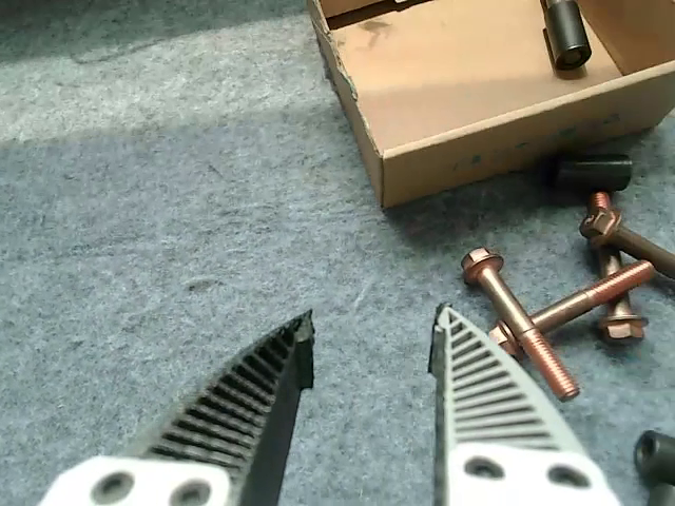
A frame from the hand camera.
the point at (460, 194) / the point at (166, 24) distance (metres):
0.222
the point at (584, 226) distance to camera (metres):
0.218
the point at (617, 414) depth from viewpoint (metres):
0.204
the point at (166, 24) depth from viewpoint (metres):
0.312
nearer to lens (the point at (154, 160) / the point at (369, 320)):
point at (369, 320)
camera-to-point at (460, 194) distance (metres):
0.246
measured depth of the point at (97, 253) (metres):
0.258
